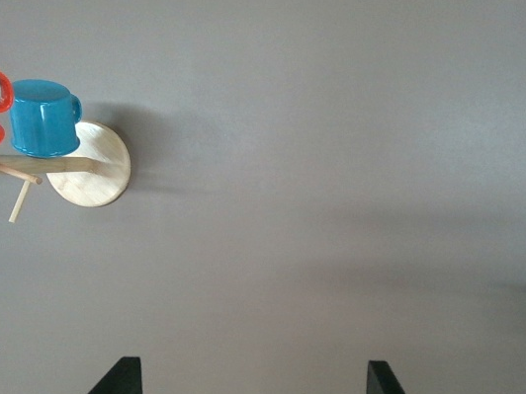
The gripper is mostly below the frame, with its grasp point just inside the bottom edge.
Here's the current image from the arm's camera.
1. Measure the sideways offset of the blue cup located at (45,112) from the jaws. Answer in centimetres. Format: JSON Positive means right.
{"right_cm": -25.6}
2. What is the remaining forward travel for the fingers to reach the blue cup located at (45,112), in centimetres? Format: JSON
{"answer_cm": 28.5}
